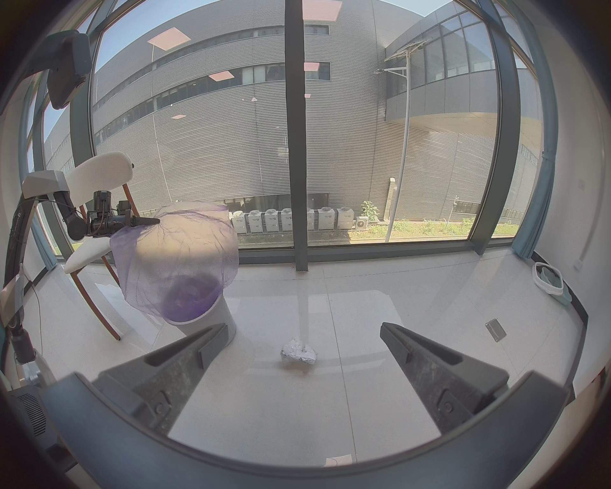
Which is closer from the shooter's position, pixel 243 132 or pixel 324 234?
pixel 243 132

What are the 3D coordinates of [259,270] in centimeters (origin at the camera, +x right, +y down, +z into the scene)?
(-25.7, 14.3, 90.3)

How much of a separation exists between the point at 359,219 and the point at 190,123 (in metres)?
1.072

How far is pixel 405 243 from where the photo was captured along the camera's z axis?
3.283ft

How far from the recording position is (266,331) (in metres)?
0.602

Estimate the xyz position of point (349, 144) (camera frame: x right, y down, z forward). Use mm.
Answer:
(216, -492, 719)

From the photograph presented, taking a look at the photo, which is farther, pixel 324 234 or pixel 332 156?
pixel 324 234

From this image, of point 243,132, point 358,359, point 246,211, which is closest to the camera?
point 358,359

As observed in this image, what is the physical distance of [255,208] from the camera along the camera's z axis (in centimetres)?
88.5

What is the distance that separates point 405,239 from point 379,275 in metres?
0.380

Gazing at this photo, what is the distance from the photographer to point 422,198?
0.864 metres

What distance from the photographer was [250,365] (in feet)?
1.587

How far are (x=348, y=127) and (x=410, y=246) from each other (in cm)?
81.3

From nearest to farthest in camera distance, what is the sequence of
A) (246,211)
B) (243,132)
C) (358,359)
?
(358,359) < (243,132) < (246,211)

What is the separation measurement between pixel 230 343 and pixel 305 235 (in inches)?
21.99

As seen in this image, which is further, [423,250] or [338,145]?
[423,250]

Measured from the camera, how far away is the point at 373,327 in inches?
23.47

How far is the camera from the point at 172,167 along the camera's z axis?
2.399ft

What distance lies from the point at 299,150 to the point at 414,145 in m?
0.653

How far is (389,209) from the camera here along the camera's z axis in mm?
903

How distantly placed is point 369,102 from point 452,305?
107.9cm

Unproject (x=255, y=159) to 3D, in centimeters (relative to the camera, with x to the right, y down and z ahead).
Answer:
(-25.0, -42.9, 75.1)

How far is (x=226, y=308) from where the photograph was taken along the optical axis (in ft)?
1.692
